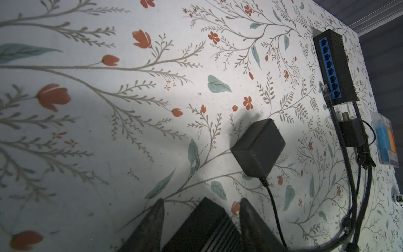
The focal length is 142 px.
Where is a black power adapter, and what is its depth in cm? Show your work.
Position in the image: (258, 147)
Edge pixels: (242, 169), (277, 129)
Size in pixels = sqrt((277 - 242)^2 + (169 - 129)^2) = 53 px
True size ≈ 5.4 cm
Depth = focal length * true size / size in pixels = 142 * 5.4 / 53 = 14.5 cm
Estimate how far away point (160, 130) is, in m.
0.117
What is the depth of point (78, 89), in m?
0.095
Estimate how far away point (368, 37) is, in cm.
50.4
